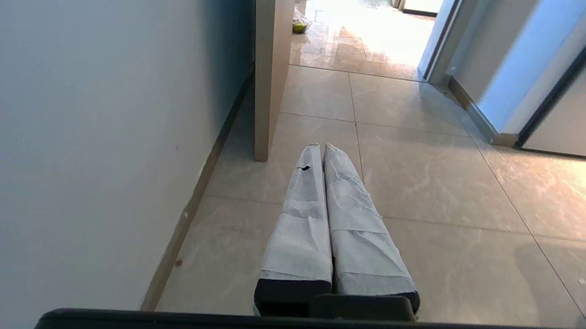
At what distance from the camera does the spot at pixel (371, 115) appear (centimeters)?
159 cm

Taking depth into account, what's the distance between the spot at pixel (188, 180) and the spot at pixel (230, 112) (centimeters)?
52 cm

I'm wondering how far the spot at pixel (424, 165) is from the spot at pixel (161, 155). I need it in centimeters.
108 cm

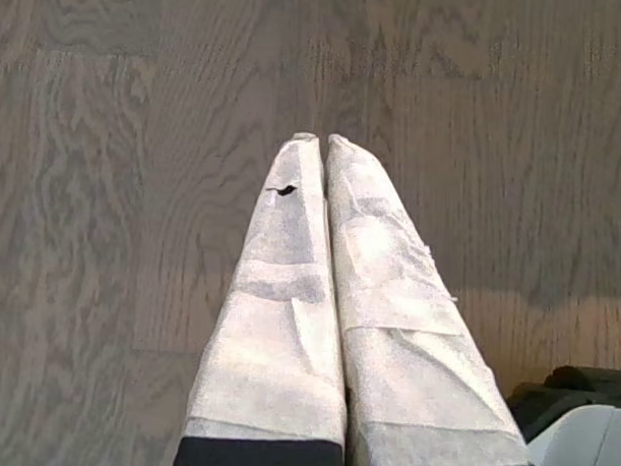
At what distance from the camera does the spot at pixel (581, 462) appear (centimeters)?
46 cm

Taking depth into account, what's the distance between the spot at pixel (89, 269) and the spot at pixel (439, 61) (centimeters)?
44 cm

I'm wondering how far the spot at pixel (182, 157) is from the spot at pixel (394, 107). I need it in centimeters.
24 cm

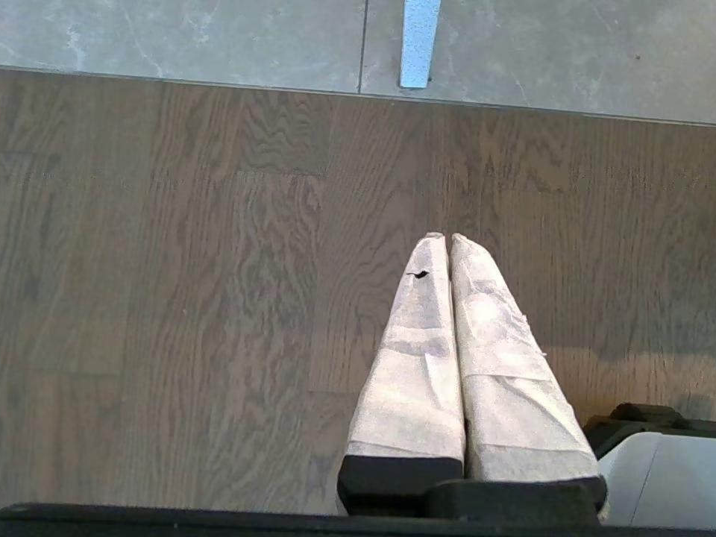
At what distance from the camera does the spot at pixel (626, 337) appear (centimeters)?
67 cm

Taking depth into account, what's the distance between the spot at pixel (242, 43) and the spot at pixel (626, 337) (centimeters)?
73 cm

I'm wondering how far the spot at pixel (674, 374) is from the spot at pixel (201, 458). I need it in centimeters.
68 cm

